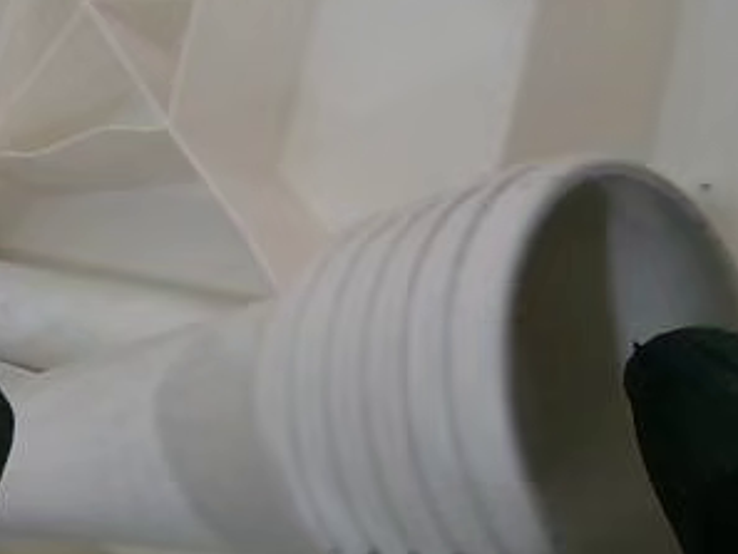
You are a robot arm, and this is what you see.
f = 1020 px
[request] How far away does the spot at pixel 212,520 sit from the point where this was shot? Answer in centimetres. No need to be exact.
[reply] Approx. 13 centimetres
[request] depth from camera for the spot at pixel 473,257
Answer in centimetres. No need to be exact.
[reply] Approx. 9 centimetres
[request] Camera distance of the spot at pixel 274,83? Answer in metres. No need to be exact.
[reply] Approx. 0.25 metres
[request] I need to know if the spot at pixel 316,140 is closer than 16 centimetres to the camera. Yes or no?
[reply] No
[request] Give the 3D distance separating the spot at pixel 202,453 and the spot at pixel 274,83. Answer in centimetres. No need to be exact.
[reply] Approx. 14 centimetres
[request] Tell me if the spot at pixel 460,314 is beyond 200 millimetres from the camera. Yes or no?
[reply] No
